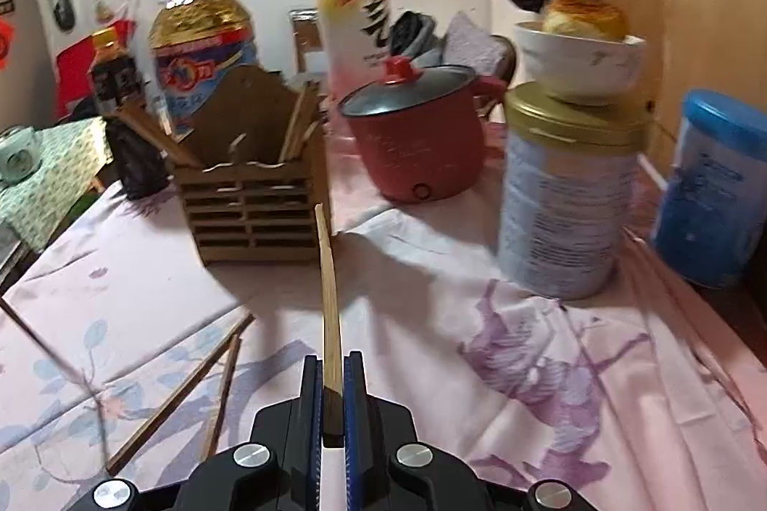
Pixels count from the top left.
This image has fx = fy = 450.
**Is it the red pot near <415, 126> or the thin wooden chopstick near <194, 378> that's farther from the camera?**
the red pot

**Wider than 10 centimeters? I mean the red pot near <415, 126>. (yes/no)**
yes

